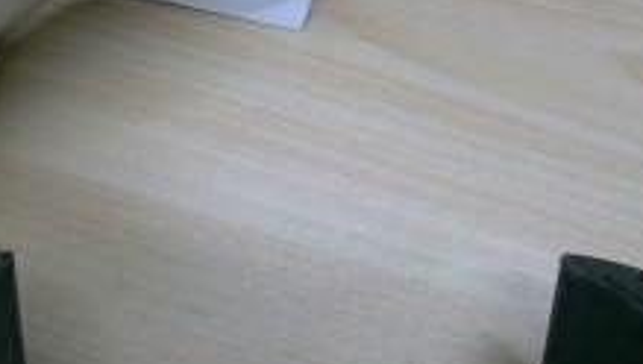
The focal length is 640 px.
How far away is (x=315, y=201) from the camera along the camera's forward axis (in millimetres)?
120

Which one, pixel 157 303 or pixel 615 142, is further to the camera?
pixel 615 142

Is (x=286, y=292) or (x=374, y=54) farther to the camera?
(x=374, y=54)

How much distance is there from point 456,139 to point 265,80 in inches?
1.58

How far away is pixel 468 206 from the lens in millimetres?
123

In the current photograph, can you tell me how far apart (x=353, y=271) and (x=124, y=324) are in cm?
4.0

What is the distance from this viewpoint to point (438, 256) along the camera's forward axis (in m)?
0.12

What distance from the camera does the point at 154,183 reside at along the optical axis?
0.386 ft

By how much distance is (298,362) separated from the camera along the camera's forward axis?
10.2 centimetres

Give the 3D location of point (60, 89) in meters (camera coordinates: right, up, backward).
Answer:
(-0.054, 0.019, -0.128)

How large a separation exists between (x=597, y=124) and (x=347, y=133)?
0.05m

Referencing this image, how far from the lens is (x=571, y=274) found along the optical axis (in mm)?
85

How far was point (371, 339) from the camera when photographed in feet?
0.35

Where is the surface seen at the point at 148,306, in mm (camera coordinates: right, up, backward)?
(-29, -21, -104)

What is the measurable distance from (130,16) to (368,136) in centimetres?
6.0

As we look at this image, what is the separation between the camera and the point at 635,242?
0.402 ft

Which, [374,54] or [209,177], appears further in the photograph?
[374,54]

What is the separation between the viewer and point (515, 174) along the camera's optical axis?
5.04 inches

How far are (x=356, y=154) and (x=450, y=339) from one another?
0.130 feet

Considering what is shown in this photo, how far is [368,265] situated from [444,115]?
0.04 m

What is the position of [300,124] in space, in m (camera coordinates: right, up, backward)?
(-0.005, 0.011, -0.129)
